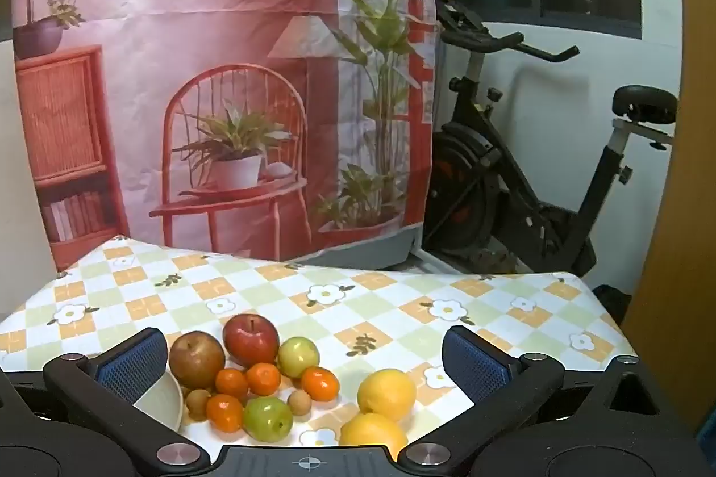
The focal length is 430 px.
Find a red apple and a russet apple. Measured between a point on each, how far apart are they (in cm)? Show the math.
Red apple: at (249, 337), depth ≈ 48.2 cm
Russet apple: at (196, 355), depth ≈ 45.0 cm
Gap across the image ≈ 5.9 cm
Depth gap = 48.2 - 45.0 = 3.2 cm
Distance = √(gap across the image² + depth gap²) = √(5.9² + 3.2²) = 6.7 cm
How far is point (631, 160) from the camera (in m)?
1.17
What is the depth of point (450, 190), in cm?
157.7
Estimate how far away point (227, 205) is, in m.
1.21
